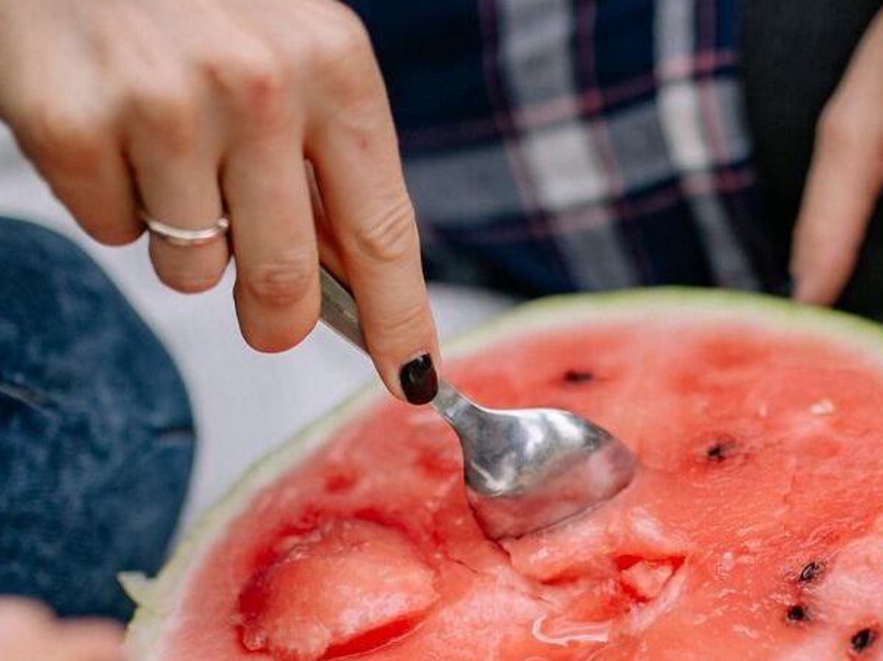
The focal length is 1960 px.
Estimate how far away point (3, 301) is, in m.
0.616
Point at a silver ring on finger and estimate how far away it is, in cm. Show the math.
Pixel: (183, 233)
Edge pixels: (145, 227), (226, 232)
Size in pixels = √((226 - 145)² + (232 - 227)²) = 81 px
Real size ≈ 1.8 cm
Depth = focal length × real size / size in pixels = 1960 × 1.8 / 81 = 43.6 cm
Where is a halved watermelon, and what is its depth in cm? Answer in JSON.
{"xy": [643, 608], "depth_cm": 46.5}
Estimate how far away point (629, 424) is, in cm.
51.4
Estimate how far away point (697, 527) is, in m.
0.478
